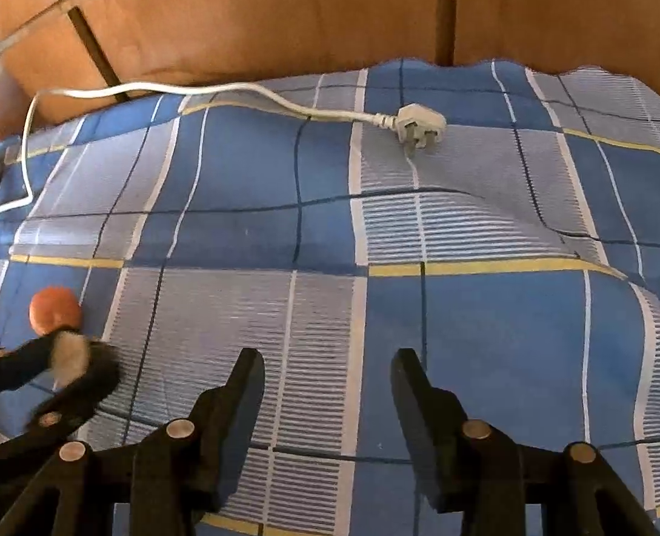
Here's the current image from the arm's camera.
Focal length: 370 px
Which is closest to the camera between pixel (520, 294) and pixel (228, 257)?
pixel (520, 294)
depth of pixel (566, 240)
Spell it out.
eight inches
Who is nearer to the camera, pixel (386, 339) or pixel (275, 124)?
pixel (386, 339)
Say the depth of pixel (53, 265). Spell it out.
ten inches
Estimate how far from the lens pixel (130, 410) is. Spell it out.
eight inches
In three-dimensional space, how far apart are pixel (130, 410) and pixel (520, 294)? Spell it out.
nine inches
